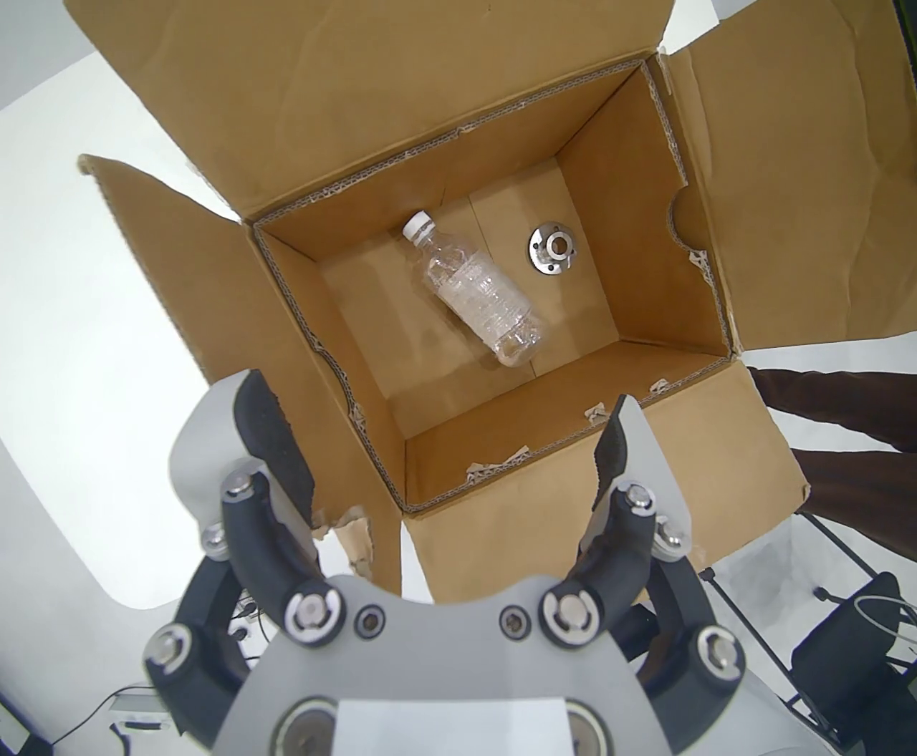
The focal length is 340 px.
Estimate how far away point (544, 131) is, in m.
0.28
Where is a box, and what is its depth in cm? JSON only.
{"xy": [646, 237], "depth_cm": 30.0}
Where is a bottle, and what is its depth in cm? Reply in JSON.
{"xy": [478, 289], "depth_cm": 34.9}
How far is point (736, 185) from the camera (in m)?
0.22
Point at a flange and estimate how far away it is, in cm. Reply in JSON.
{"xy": [554, 249], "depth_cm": 38.3}
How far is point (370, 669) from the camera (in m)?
0.05
